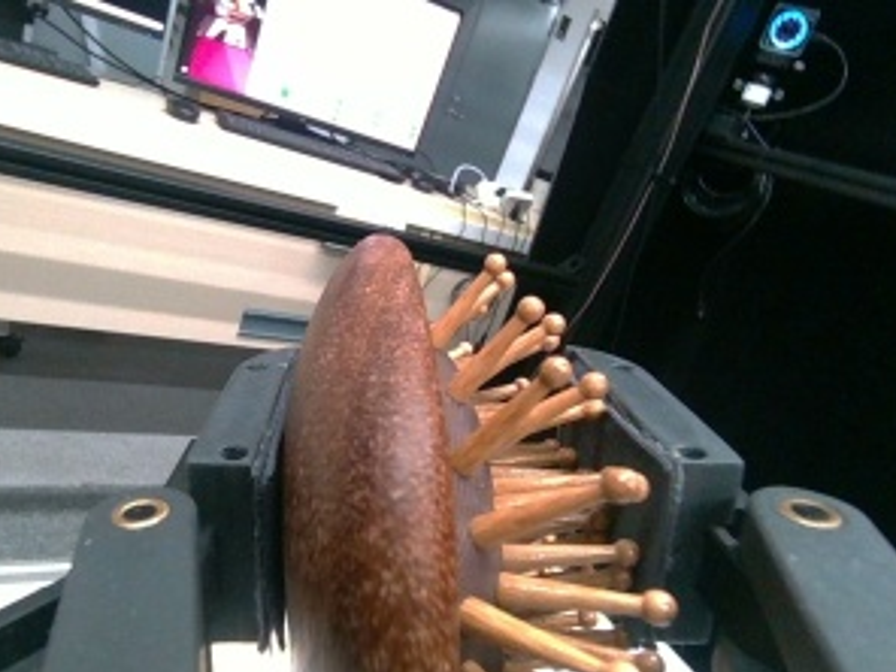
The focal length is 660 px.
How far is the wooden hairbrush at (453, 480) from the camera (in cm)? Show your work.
True size ≈ 4.4 cm
Edges: (282, 483), (640, 477)
Apparent size = √((640 − 282)² + (483 − 477)²) = 358 px
Depth = focal length × true size ÷ apparent size = 660 × 4.4 ÷ 358 = 8.1 cm
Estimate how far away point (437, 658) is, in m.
0.062
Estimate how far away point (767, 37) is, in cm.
113.0
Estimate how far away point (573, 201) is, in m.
1.248
